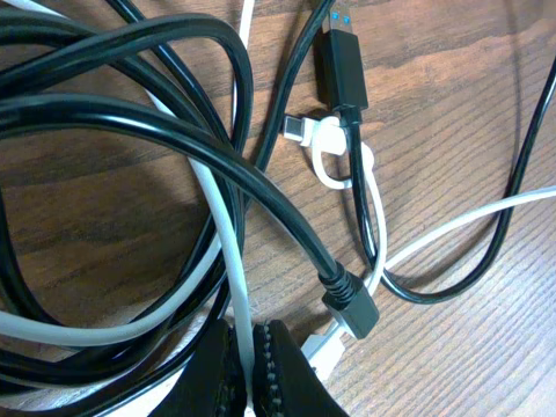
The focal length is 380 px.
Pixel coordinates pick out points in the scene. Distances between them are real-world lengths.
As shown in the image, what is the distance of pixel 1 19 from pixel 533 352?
0.27 meters

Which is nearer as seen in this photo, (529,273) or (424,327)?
(424,327)

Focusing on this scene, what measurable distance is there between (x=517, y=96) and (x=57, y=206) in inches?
8.70

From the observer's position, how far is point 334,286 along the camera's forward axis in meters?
0.11

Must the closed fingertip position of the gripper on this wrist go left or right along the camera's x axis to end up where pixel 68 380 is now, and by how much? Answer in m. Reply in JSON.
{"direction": "left", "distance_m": 0.042}

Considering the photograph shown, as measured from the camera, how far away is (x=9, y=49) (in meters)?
0.09

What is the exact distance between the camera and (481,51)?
0.619ft

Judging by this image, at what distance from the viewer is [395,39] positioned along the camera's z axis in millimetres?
159

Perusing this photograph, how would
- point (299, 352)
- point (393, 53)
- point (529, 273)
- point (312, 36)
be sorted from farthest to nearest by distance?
point (529, 273) > point (393, 53) > point (312, 36) > point (299, 352)

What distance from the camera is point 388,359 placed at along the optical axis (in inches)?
6.25

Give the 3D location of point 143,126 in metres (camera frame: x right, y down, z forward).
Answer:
(-0.025, -0.015, 0.069)

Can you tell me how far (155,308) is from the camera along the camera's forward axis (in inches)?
3.89

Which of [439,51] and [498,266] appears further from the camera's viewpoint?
[498,266]

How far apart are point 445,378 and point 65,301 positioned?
16.5cm

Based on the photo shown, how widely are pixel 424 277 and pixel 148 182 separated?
0.12 metres

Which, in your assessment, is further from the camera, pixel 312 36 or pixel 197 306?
pixel 312 36

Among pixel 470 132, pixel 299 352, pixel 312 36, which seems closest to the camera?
pixel 299 352

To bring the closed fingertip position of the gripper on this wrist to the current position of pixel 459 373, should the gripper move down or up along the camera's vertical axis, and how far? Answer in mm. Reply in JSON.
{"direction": "down", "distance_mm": 44}

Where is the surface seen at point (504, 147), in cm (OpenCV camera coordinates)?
(11.5, -3.1, 19.9)

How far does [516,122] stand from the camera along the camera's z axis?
0.20 meters

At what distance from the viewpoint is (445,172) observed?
176 millimetres

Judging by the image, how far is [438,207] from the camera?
17.3cm

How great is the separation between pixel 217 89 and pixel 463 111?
0.12 m

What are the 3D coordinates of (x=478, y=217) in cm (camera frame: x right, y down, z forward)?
(9.7, 0.4, 18.9)

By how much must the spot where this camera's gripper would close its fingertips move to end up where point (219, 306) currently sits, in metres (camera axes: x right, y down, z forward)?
(-0.009, -0.005, 0.015)

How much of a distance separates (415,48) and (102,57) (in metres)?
0.14

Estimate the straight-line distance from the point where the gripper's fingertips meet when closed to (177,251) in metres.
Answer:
0.04
